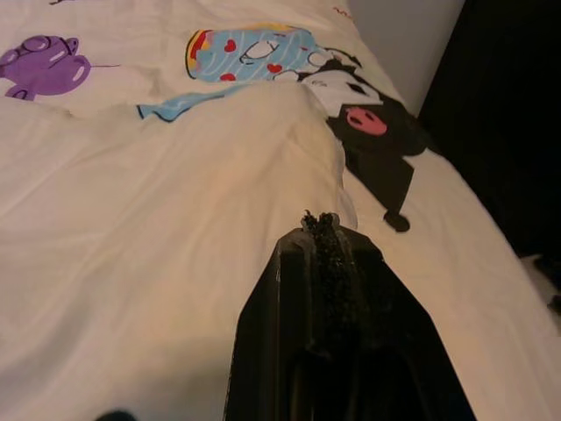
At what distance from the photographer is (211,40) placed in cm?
36.5

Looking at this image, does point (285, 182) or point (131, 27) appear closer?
point (285, 182)

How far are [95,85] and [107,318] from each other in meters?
0.260

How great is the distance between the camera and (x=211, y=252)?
0.118 meters

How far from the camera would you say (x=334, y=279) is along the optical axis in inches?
2.75

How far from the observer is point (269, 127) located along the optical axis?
0.167 m

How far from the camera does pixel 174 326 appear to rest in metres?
0.104

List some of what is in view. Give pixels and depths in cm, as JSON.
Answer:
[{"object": "blanket", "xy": [289, 132], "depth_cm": 16.6}]

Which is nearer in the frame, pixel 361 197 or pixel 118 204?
pixel 118 204

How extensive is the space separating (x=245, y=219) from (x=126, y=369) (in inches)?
2.29

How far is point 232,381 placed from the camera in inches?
2.41

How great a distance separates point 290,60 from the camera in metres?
0.353

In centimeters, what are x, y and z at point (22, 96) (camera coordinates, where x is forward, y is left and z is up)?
(28.4, 20.6, 9.0)

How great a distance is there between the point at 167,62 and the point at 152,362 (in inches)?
12.10

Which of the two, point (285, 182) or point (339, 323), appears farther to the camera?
point (285, 182)

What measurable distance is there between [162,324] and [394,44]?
3.020 ft

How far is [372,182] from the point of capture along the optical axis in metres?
0.256

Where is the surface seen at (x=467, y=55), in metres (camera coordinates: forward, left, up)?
(0.830, -0.444, 0.359)
